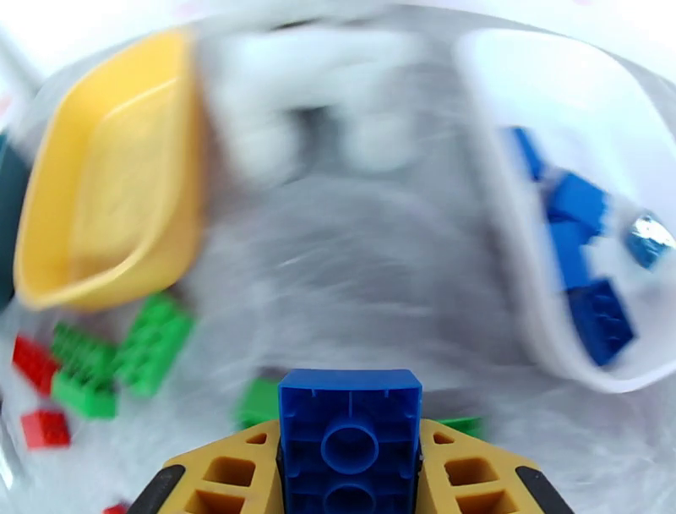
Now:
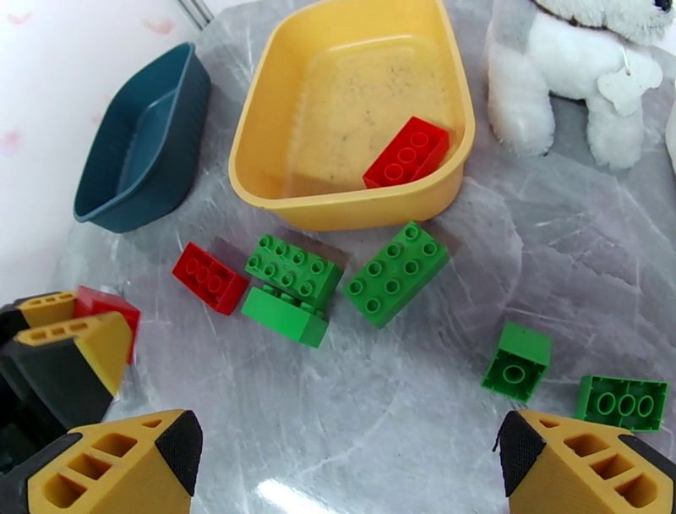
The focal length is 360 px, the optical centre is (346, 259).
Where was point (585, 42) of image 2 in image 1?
[292, 45]
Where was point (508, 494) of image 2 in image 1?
on the gripper
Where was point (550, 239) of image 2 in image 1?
[301, 277]
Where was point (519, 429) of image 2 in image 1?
on the gripper
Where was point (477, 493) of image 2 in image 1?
out of view
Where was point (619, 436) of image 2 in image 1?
on the gripper
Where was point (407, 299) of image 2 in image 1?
[166, 366]
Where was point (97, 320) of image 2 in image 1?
out of view
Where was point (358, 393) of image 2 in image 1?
[154, 456]
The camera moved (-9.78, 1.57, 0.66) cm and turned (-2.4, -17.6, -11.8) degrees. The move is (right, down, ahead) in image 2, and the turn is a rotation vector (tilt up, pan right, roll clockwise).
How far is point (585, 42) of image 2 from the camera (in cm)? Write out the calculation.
In image 1: (292, 45)
Lens distortion: too large to triangulate
Depth by eye: about 13.9 cm
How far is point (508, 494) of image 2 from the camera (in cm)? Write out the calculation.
In image 1: it moves with the camera, so can't triangulate
Depth by eye: about 8.1 cm
